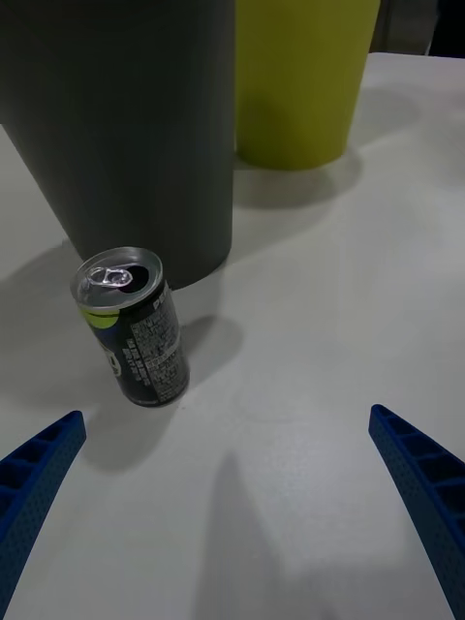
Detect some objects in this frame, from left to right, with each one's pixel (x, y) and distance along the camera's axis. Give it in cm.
- dark gray bin: [121, 113], 22.7 cm
- black soda can: [123, 294], 20.9 cm
- yellow-green bin: [300, 64], 39.8 cm

